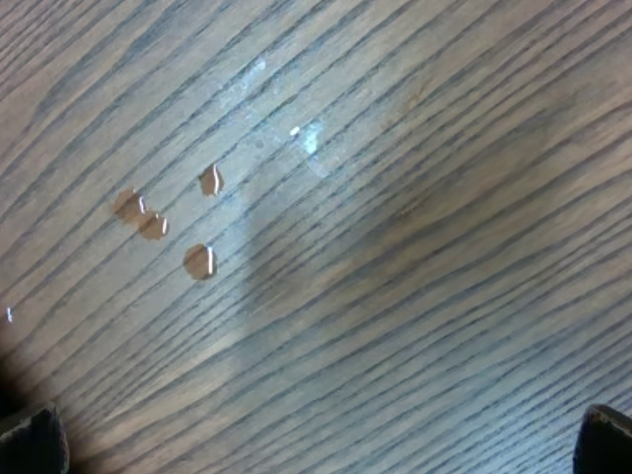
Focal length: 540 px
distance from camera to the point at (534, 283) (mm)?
196 millimeters
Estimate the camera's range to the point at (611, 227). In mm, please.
191 millimeters
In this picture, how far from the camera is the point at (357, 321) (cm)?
20.4 centimeters
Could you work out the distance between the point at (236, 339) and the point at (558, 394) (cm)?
12.5 centimeters
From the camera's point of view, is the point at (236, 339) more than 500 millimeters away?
No
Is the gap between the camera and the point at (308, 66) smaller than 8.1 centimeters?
No
